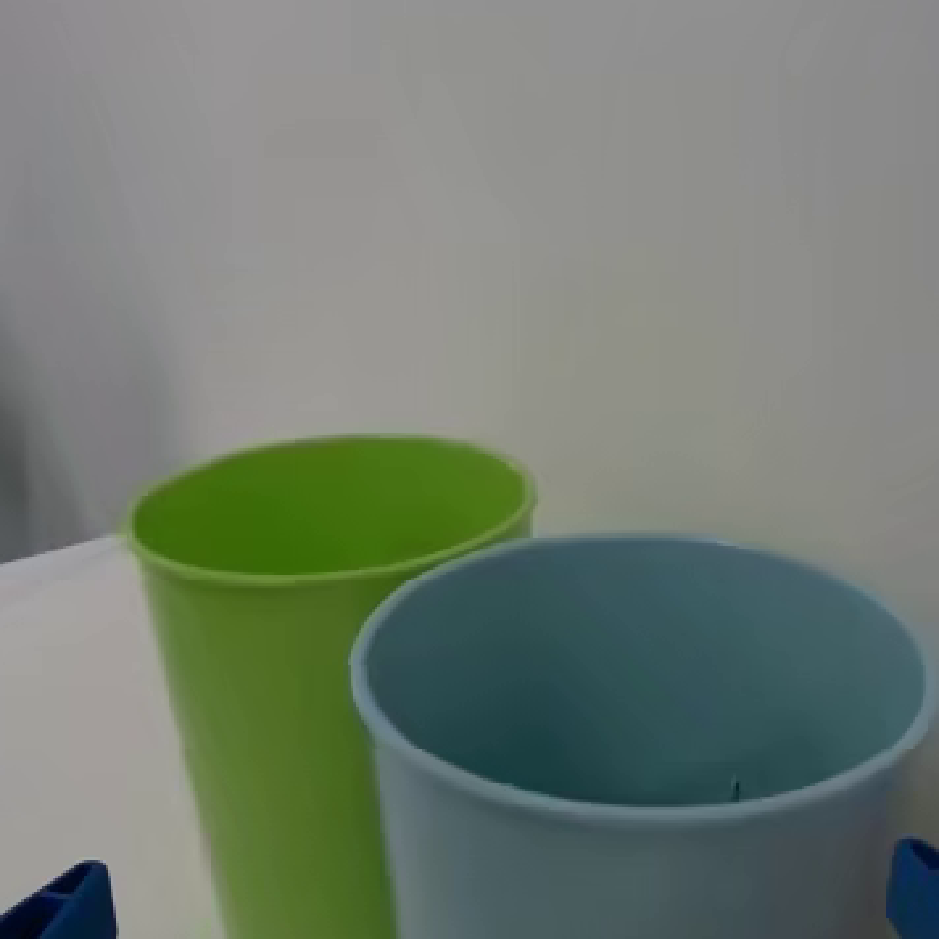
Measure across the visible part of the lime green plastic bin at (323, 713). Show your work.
True size ≈ 23.4 cm
Edge pixels: (225, 935), (351, 439)
Size in the image = √((351 - 225)² + (935 - 439)²) = 512 px
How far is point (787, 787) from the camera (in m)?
0.37
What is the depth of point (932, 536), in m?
0.39
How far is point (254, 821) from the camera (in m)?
0.40
